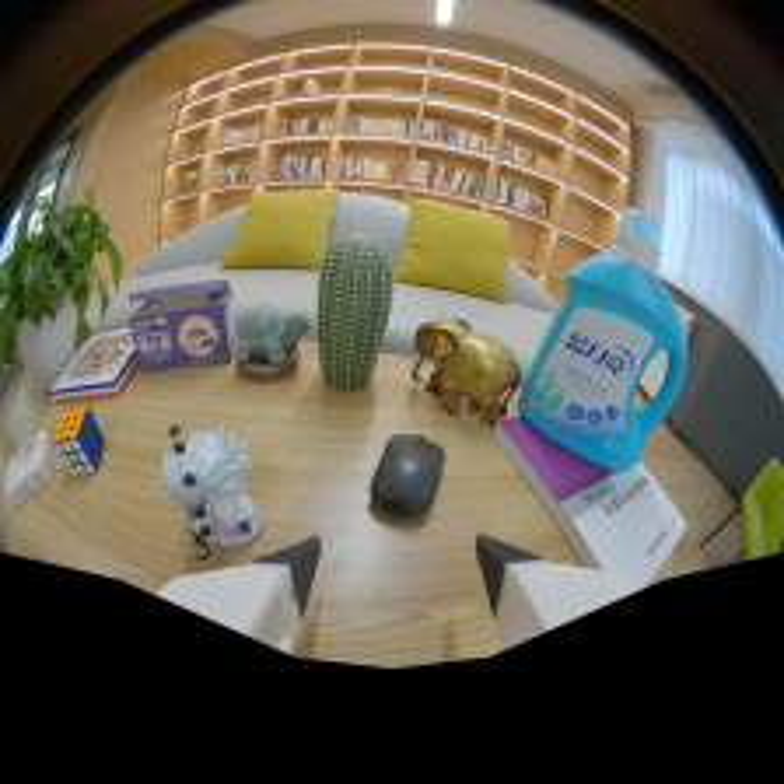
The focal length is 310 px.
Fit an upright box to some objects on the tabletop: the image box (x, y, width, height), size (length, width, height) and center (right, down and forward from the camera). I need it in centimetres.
white dragon figurine: [161, 427, 101, 133]; [6.3, 6.2, 9.7]; [-12.5, 7.1, 17.7] cm
black computer mouse: [371, 434, 73, 84]; [7.2, 5.3, 3.2]; [1.3, 7.5, 25.7] cm

